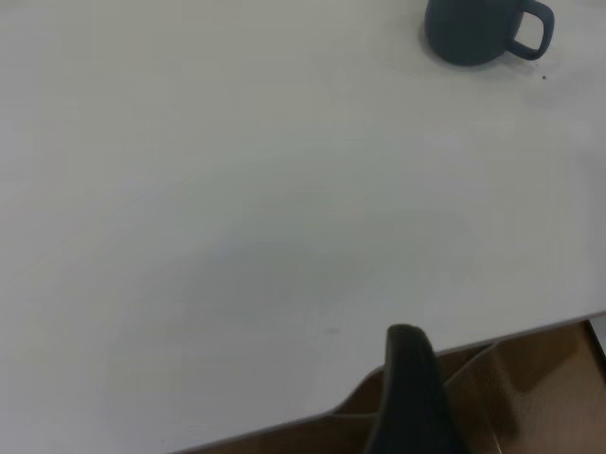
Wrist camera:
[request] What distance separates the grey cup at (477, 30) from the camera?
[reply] Around 21.5 in.
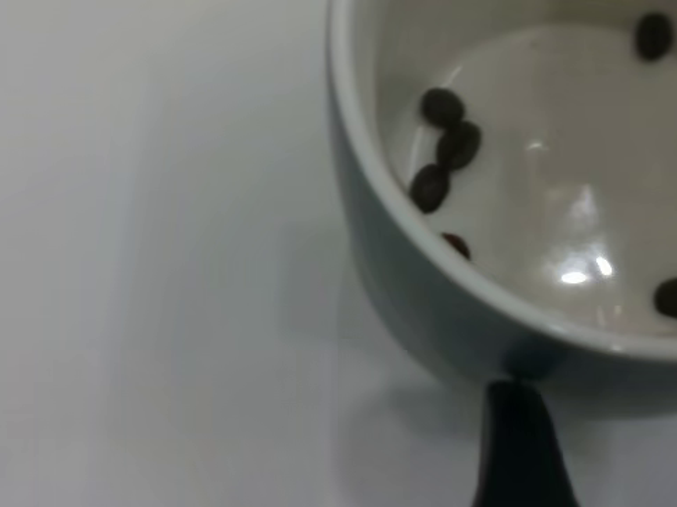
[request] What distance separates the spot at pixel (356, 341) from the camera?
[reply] Around 7.7 in.
